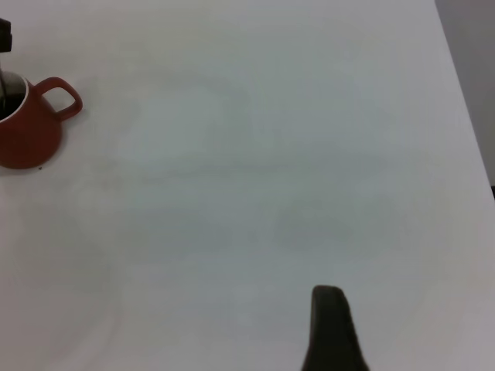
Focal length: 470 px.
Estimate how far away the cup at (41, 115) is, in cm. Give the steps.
Physical span ≈ 9.9 cm
Opposite edges: (41, 81), (41, 165)
Span in the image = 165 - 81 = 84 px
Depth = focal length · physical span / span in the image = 470 · 9.9 / 84 = 55.4 cm
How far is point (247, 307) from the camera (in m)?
0.48
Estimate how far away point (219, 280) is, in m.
0.50
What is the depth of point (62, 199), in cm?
55.1
